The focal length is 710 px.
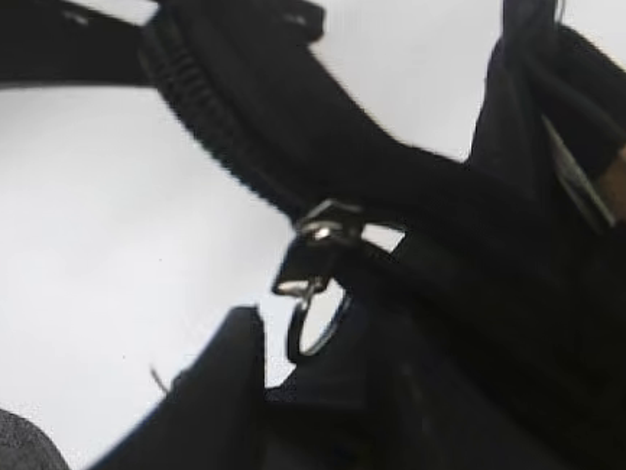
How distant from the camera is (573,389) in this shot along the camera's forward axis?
116 millimetres

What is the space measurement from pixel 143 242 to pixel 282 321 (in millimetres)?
75

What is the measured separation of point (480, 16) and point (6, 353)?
0.842 feet

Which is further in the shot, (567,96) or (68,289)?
(68,289)

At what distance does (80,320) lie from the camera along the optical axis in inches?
12.69

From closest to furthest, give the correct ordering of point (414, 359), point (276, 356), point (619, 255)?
point (414, 359) → point (619, 255) → point (276, 356)

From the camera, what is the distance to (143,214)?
1.061ft

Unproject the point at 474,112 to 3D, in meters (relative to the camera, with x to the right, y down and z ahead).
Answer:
(0.068, -0.051, 0.294)

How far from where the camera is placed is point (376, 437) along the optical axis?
0.360 ft

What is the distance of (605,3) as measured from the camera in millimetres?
289

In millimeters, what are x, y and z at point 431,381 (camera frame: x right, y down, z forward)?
(15, 19, 92)

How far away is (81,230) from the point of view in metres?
0.330

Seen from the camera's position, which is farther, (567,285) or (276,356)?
(276,356)

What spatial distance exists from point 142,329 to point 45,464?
0.852 meters

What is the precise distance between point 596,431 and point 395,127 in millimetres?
202

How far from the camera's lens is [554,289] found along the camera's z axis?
0.383 ft

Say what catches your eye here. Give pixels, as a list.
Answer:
- zipper (211, 112)

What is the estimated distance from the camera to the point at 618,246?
0.119 metres
